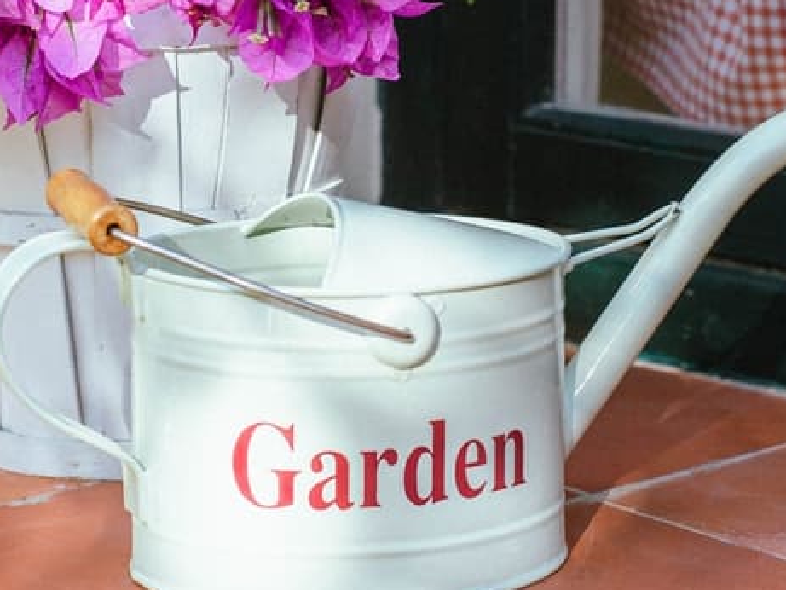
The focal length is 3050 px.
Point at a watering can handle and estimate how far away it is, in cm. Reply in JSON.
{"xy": [125, 234], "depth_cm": 122.9}
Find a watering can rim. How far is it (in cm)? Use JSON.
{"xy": [345, 214], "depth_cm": 127.7}
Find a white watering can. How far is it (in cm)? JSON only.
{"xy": [377, 379], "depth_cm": 123.2}
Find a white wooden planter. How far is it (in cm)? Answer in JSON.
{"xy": [82, 290], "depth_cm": 141.1}
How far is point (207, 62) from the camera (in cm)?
138.6
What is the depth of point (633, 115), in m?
1.721
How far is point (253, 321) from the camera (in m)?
1.231
